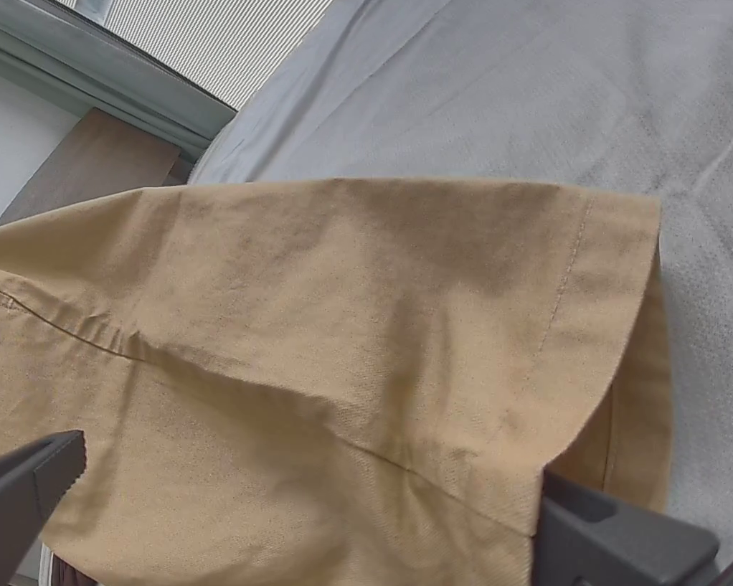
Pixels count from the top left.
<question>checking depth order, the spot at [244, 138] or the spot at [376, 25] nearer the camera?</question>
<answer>the spot at [376, 25]</answer>
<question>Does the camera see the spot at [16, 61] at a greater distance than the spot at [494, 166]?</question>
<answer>yes</answer>
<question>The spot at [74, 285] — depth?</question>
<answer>16 cm</answer>
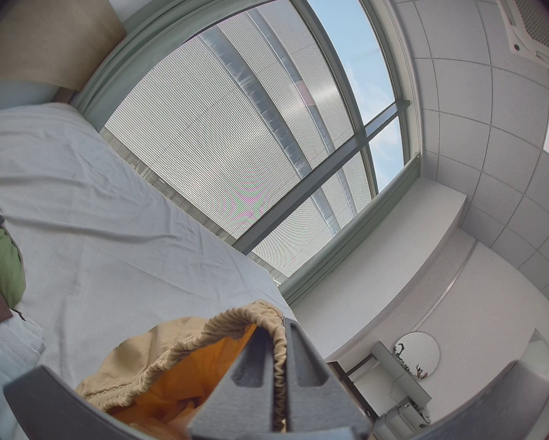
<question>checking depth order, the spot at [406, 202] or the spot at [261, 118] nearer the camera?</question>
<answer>the spot at [261, 118]</answer>
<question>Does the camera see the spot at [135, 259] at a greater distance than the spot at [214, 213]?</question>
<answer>no</answer>
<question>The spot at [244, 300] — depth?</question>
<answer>80 cm</answer>
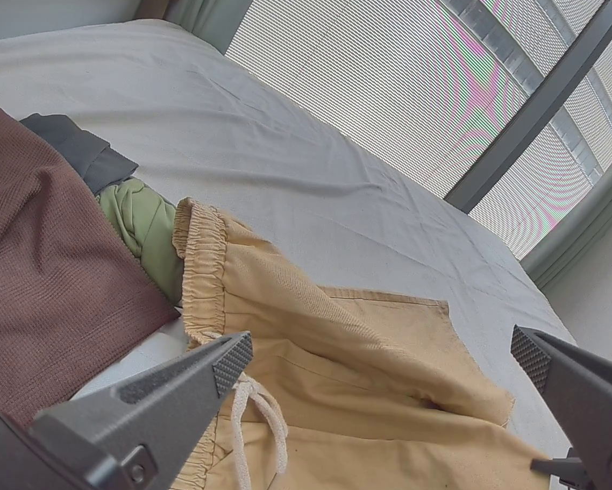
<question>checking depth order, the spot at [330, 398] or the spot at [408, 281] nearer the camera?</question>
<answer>the spot at [330, 398]</answer>
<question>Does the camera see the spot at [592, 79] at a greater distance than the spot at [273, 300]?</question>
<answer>yes</answer>
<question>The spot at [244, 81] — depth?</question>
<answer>82 cm</answer>
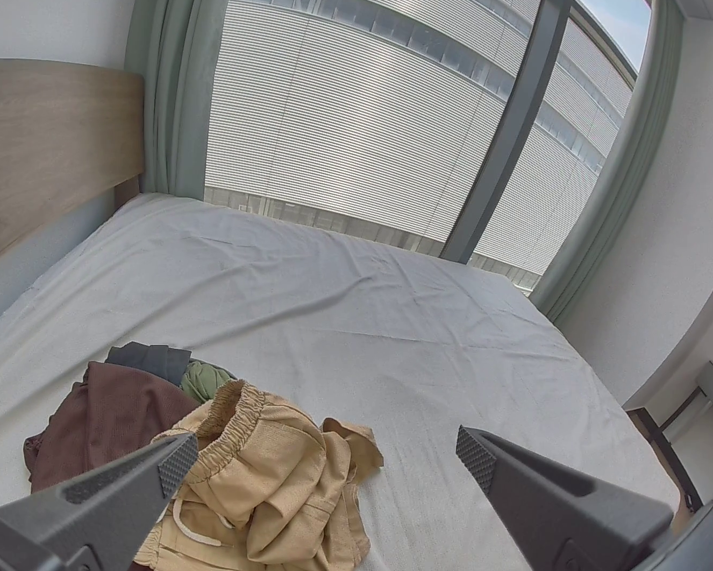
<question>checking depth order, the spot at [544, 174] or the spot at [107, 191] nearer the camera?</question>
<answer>the spot at [107, 191]</answer>
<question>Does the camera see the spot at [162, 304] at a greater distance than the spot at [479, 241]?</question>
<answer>no</answer>
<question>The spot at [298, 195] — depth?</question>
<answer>125 cm</answer>
